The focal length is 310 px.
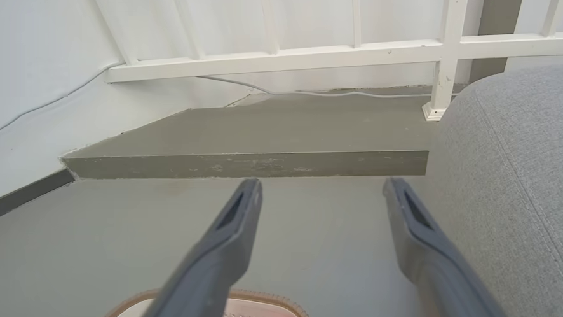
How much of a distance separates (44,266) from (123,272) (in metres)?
0.200

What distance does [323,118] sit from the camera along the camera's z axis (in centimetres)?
82.8

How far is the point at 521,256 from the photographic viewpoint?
0.203 meters

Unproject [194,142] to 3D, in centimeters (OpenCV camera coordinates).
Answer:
(-22.6, -4.1, 84.4)

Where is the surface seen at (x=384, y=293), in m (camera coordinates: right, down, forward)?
(0.169, 0.222, 0.493)

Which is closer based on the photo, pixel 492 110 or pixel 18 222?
pixel 492 110

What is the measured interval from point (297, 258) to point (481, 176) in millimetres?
384

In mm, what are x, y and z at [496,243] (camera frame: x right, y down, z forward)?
(172, 68, 230)

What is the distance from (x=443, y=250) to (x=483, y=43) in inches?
28.46

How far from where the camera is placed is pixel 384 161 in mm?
686

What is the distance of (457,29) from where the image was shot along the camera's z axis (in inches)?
24.21

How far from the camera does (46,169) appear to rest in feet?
2.918

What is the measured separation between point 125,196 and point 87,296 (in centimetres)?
27.5

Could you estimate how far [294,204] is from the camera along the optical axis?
0.695m

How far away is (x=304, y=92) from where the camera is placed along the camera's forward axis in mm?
968

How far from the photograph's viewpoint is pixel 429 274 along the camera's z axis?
0.069 meters

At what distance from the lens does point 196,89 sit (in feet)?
3.294

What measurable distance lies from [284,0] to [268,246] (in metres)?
0.664

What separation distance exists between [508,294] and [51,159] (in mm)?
1040

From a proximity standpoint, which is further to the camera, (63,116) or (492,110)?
(63,116)
